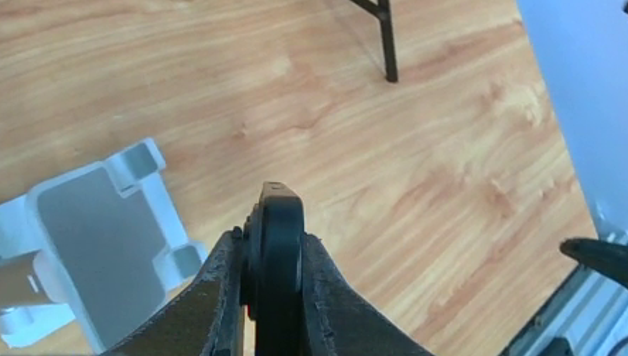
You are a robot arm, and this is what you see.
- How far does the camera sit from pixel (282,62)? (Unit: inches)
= 16.8
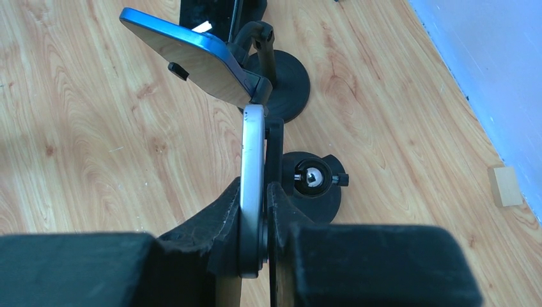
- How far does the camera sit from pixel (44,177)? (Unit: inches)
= 15.9
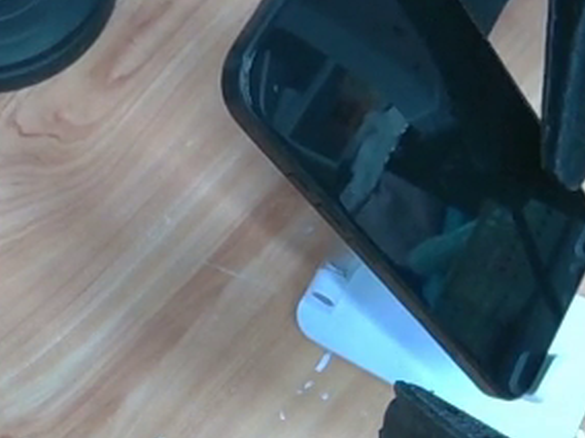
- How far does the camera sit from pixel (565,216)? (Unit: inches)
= 11.4
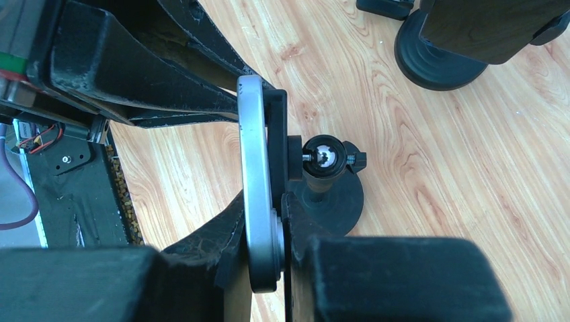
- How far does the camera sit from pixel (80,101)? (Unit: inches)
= 3.8
